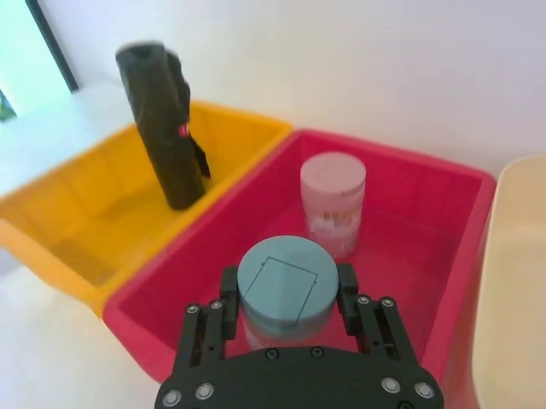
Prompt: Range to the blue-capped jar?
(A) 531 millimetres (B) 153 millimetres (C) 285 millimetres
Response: B

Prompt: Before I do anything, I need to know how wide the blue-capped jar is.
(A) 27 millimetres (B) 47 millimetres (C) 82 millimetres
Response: B

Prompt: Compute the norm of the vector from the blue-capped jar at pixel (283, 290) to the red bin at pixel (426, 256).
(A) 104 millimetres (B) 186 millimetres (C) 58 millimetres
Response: B

